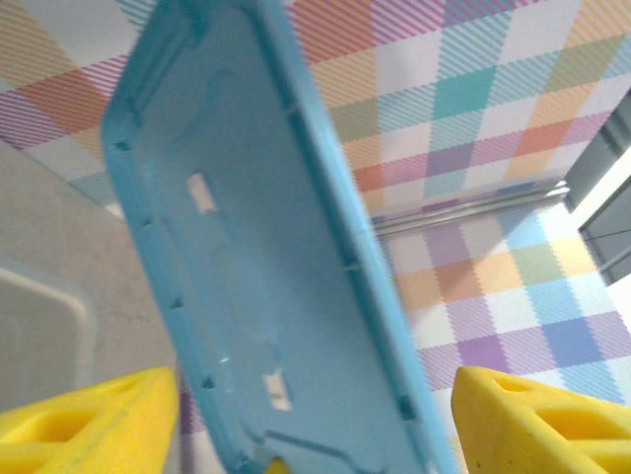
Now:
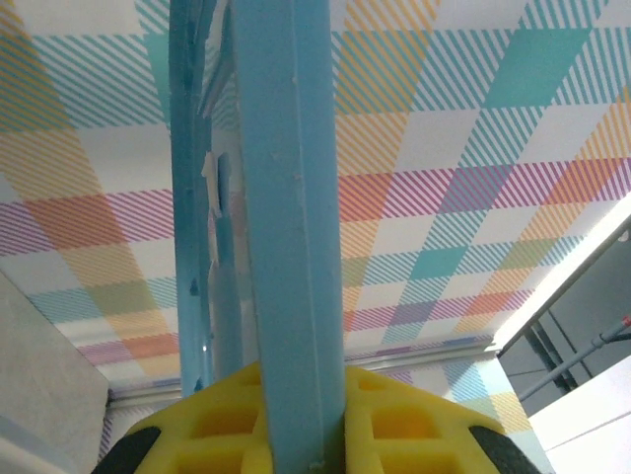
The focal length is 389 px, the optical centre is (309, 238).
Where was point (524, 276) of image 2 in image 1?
[583, 97]
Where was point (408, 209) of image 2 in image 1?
[405, 28]
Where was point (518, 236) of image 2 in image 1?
[562, 42]
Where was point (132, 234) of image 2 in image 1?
hidden
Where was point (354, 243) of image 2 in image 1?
[354, 83]
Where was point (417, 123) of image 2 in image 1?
out of view
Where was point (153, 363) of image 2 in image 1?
hidden
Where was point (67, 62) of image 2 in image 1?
out of view
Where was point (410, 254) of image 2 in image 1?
[425, 87]
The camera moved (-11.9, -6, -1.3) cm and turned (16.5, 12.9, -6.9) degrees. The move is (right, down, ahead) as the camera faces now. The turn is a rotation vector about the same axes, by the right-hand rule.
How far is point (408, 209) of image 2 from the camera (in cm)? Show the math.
In image 1: (405, 28)
Lens distortion: small
Corrected for the turn = (405, 28) rotated by (-16.5, -12.9, 6.9) degrees = (325, 167)
Parallax in x = 325 − 408 = -83 px
Pixels from centre = 325 − 309 = 16 px
Depth = (focal length × move right − pixels from centre × move ahead) / parallax = (389 × (-11.9) − 16 × (-1.3)) / (-83) = (-4629.1 − (-20.8)) / (-83) = -4608.3 / (-83) = 55.5 cm
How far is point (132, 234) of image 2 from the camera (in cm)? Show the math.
In image 1: hidden, so can't triangulate
Depth ≈ 49.8 cm
